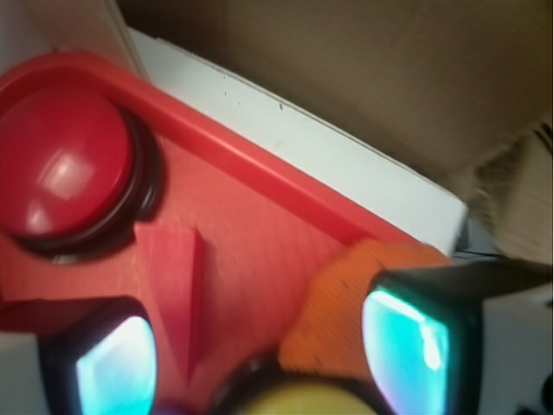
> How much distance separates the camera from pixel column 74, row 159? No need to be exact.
12 centimetres.
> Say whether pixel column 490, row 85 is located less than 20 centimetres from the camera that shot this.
Yes.
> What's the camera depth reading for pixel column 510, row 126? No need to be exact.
12 centimetres.
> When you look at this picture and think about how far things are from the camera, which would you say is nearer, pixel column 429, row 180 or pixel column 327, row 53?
Pixel column 327, row 53.
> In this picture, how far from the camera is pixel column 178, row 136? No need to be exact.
15 centimetres.
